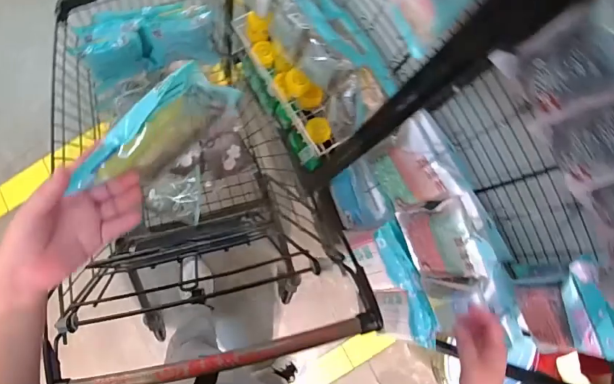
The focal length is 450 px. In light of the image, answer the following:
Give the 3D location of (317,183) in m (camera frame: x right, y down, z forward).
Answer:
(0.032, -0.026, 1.368)

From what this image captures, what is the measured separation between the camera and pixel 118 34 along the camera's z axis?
2.717 ft

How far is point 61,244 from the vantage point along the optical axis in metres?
0.345

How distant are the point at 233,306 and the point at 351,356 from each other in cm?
44.5

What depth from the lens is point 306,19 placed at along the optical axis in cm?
83.0

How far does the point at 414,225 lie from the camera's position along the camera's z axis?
92.0cm

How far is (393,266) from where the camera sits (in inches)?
40.80

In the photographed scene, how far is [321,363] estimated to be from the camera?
1384mm

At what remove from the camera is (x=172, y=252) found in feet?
2.466

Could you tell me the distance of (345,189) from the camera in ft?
3.835

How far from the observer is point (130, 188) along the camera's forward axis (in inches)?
14.35

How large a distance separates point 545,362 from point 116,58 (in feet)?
4.775

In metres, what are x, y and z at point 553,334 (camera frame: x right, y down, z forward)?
(0.410, 0.219, 0.610)

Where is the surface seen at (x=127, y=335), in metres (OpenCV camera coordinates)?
(-0.573, 0.474, 1.312)
